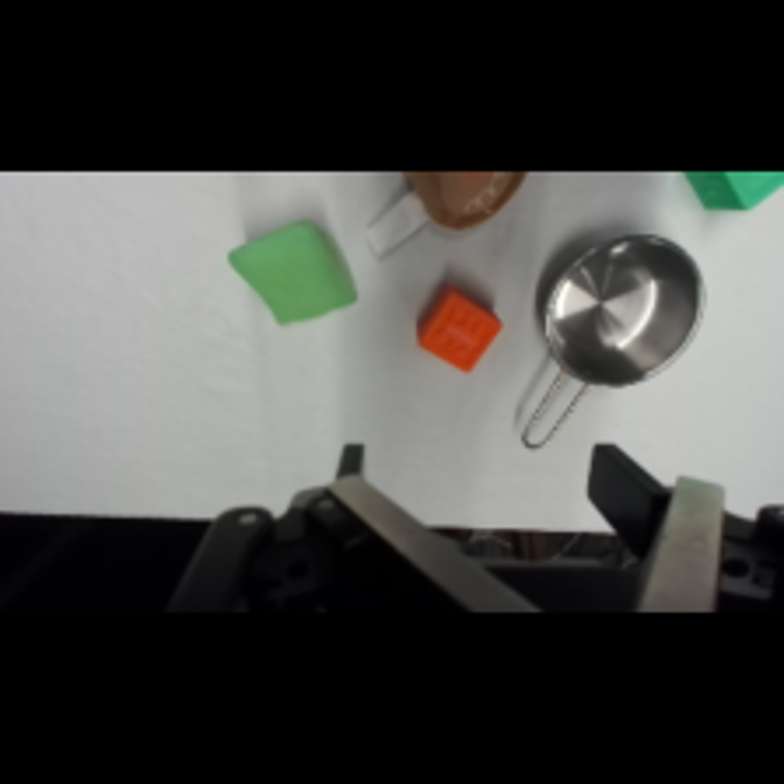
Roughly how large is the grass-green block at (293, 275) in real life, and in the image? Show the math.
True span ≈ 8.2 cm
Edge pixels: (257, 292), (340, 255)
Apparent span = √((340 − 257)² + (292 − 255)²) = 91 px
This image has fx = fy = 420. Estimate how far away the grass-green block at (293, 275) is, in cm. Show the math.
Distance from the camera = focal length × true span ÷ apparent span = 420 × 8.2 ÷ 91 = 37.8 cm
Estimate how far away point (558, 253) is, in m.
0.400
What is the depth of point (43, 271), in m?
0.425
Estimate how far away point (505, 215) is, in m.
0.388
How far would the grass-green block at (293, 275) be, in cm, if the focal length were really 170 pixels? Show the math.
Distance from the camera = focal length × true span ÷ apparent span = 170 × 8.2 ÷ 91 = 15.3 cm
